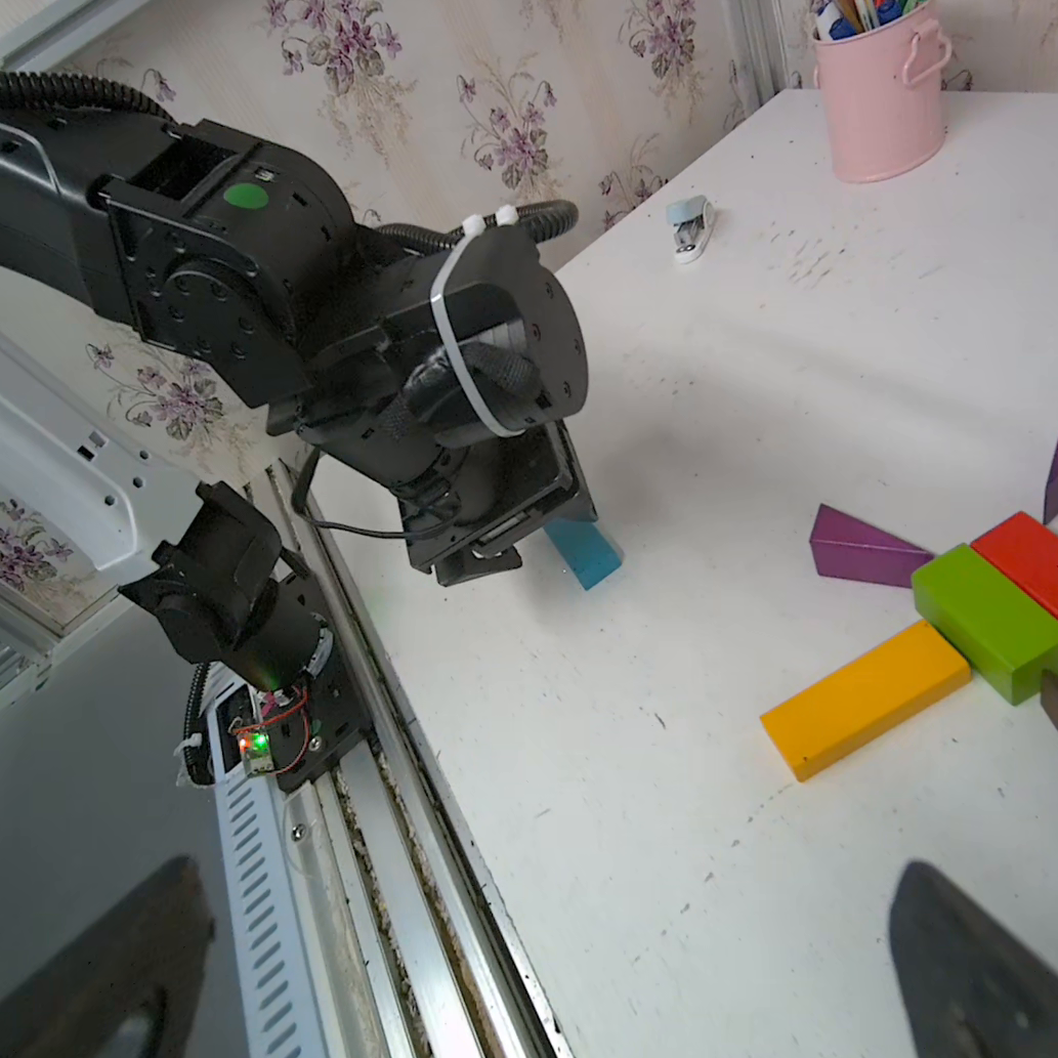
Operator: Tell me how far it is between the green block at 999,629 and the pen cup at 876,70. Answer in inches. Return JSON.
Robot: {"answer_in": 18.3}
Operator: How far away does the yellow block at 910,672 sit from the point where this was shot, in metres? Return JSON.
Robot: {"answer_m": 0.320}
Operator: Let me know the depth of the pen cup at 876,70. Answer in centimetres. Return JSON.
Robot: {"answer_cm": 55.7}
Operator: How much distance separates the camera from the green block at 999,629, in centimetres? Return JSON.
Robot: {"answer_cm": 30.1}
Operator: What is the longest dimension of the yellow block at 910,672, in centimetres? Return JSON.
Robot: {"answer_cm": 9.1}
